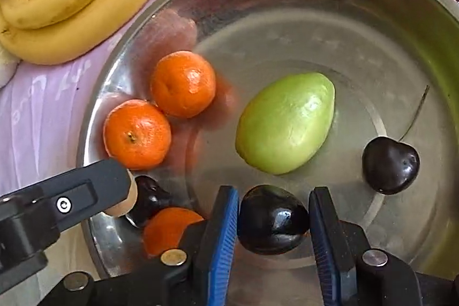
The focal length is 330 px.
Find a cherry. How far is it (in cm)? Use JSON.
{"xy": [390, 164], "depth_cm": 13.7}
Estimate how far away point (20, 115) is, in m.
0.236
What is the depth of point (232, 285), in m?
0.157
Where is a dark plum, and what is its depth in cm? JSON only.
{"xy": [273, 225], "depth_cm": 11.1}
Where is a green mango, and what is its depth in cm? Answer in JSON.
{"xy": [286, 124], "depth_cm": 14.0}
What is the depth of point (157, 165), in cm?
18.8
